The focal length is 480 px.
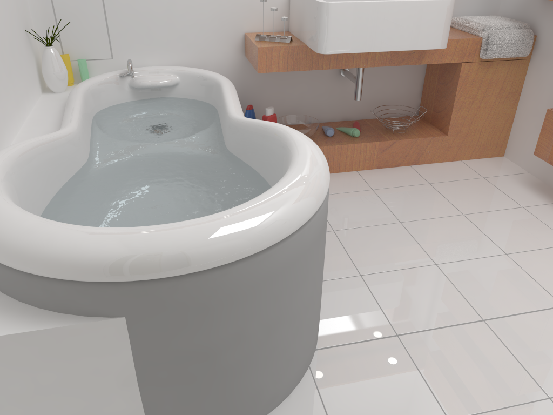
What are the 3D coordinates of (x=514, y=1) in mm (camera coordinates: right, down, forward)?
(1344, -1158, 2699)

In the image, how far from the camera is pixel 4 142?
1732 millimetres

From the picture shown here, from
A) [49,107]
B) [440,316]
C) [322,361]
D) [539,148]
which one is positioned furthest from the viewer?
[539,148]

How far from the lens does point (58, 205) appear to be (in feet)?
5.04

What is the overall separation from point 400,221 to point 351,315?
716mm

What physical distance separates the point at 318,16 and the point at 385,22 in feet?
1.02

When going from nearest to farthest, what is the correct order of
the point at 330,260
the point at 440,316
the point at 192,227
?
the point at 192,227
the point at 440,316
the point at 330,260

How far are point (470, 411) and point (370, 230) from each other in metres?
0.96

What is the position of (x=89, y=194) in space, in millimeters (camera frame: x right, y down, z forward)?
(-621, -42, 1589)

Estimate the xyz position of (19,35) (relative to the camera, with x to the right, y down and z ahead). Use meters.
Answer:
(-1.11, -0.74, 2.06)

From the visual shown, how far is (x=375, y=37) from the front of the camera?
2.18 m

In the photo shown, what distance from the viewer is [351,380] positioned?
4.84 feet

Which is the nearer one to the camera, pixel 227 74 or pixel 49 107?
pixel 49 107

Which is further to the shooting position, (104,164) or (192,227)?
(104,164)

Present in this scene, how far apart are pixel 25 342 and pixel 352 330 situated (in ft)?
3.41

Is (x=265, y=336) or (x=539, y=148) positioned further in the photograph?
(x=539, y=148)

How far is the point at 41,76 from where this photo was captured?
7.74 feet

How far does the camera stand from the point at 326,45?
7.03 ft

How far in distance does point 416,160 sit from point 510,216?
0.65 metres

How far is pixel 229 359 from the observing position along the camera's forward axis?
1164 millimetres

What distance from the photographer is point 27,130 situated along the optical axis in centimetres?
192

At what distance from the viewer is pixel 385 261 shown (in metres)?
2.00

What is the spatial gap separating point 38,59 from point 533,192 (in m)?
2.61
